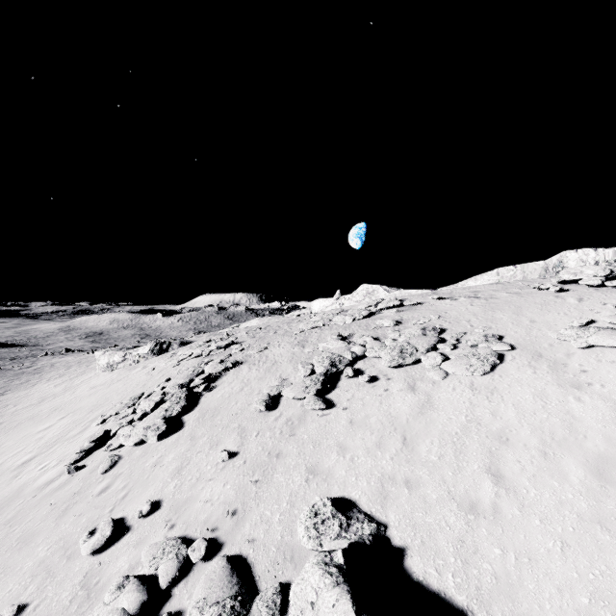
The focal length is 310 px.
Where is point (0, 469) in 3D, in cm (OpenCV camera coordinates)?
(-1552, 814, 1555)

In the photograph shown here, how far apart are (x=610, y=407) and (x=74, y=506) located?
1682 centimetres

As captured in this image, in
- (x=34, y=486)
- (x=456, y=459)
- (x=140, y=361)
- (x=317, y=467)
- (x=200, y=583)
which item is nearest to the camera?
(x=200, y=583)

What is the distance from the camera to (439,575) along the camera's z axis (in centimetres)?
609

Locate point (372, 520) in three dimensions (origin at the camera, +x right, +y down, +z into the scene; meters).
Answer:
(1.52, 5.04, 7.32)

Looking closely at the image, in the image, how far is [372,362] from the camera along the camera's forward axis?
14094mm

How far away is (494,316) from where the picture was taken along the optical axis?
14.9 meters

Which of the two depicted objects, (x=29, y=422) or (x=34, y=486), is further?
(x=29, y=422)

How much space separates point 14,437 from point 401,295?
98.5ft

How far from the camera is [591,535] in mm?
6023

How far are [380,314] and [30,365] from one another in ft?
211

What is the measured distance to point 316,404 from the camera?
38.7ft

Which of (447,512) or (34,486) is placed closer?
(447,512)

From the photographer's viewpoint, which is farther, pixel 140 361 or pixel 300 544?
pixel 140 361

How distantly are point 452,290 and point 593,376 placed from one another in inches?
528

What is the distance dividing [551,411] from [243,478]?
9320mm

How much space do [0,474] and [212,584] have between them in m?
15.5

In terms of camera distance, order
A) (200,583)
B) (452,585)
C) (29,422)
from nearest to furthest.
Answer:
1. (452,585)
2. (200,583)
3. (29,422)

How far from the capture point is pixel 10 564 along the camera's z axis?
8.88 meters

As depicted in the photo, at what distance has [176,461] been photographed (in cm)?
1109

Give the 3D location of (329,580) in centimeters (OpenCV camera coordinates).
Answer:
(40, 505, 570)

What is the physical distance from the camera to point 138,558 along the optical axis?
26.1 ft

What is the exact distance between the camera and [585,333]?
11086 millimetres
